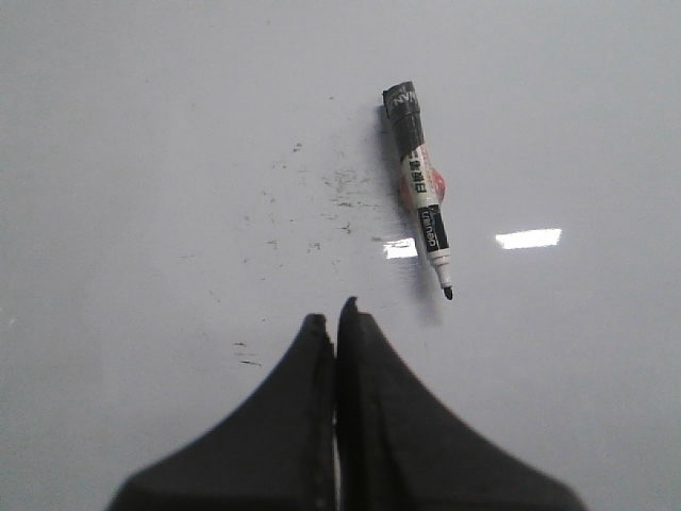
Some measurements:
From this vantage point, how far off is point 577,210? 0.342 metres
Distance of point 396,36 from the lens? 0.361 metres
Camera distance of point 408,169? 0.330 metres
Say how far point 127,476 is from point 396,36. 0.343 metres
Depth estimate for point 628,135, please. 0.345 metres
